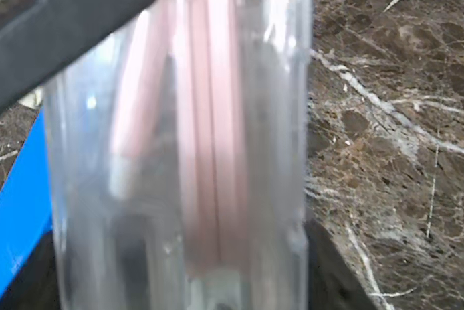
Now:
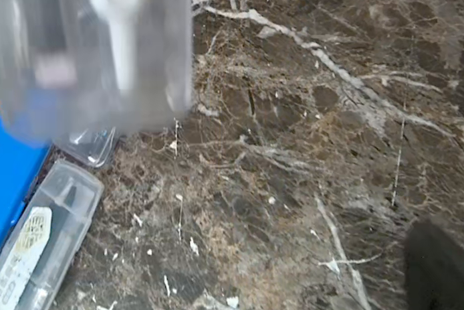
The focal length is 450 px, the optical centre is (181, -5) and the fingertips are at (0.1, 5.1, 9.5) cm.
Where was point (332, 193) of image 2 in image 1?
[364, 222]
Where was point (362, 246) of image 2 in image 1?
[396, 278]
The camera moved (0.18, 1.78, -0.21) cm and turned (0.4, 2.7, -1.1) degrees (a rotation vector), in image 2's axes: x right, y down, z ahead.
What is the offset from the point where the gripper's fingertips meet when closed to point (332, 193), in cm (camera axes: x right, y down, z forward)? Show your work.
In image 1: (364, 222)
Lens distortion: small
Without the rotation = (364, 222) rotated by (-0.4, -2.7, 1.1) degrees = (336, 225)
Shift in y = 225 - 193 = 32 px
Pixels from centre = 225 - (-5) = 230 px
Depth = (focal length * move down - pixels from centre * move ahead) / shift = (450 * 1.78 - 230 * (-0.21)) / 32 = (801 - (-48.3)) / 32 = 849.3 / 32 = 26.5 cm
Right of the camera ≈ 8.9 cm
Down from the camera ≈ 10.9 cm
Offset = (right, down, depth) - fingertips = (8.9, 10.9, 26.5) - (0.1, 5.1, 9.5) = (8.8, 5.8, 17.0) cm
If I closed now, would that point be between the fingertips? no
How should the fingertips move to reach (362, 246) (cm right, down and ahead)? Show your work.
In image 1: (396, 278)
Lens distortion: small
Without the rotation = (396, 278) rotated by (-0.4, -2.7, 1.1) degrees = (366, 280)
Shift in y = 280 - 246 = 34 px
Pixels from centre = 280 - (-5) = 285 px
Depth = (focal length * move down - pixels from centre * move ahead) / shift = (450 * 1.78 - 285 * (-0.21)) / 34 = (801 - (-59.85)) / 34 = 860.85 / 34 = 25.3 cm
Right of the camera ≈ 10.2 cm
Down from the camera ≈ 13.1 cm
Offset = (right, down, depth) - fingertips = (10.2, 13.1, 25.3) - (0.1, 5.1, 9.5) = (10.1, 8.0, 15.8) cm
If I closed now, would that point be between the fingertips? no
